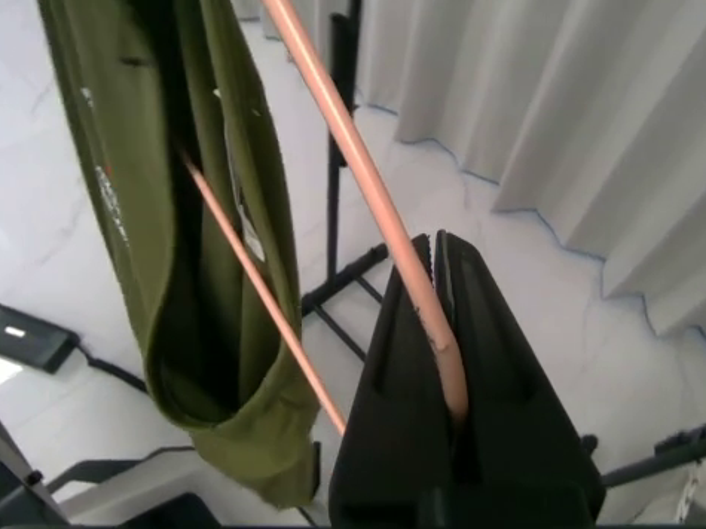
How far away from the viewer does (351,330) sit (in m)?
1.214

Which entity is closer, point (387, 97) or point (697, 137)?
point (697, 137)

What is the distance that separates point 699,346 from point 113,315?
1.509 meters

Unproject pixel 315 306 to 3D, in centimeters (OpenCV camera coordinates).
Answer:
(-9.1, 10.8, 123.2)

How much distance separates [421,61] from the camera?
1.371m

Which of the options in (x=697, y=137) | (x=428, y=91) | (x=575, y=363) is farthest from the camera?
(x=428, y=91)

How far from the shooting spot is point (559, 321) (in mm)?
1250

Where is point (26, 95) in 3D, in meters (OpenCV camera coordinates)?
(-1.024, -0.531, 1.587)

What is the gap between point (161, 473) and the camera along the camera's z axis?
2.654 ft

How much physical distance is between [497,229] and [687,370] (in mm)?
631

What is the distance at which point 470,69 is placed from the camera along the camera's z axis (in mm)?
1320

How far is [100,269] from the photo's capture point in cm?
126.4

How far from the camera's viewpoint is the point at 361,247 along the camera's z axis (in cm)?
135.6

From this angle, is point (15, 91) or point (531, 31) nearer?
point (531, 31)

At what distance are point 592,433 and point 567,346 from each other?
0.222 m

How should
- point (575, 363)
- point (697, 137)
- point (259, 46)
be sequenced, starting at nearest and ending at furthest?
1. point (697, 137)
2. point (575, 363)
3. point (259, 46)

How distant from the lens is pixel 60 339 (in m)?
1.121

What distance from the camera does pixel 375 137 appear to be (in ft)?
5.221

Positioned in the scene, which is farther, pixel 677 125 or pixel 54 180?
pixel 54 180

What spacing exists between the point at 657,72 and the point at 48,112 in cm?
169.2

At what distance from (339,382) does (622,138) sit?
0.874 meters

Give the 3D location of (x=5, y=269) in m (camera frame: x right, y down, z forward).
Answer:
(-0.853, 0.013, 1.247)

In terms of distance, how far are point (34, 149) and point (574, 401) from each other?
1650mm
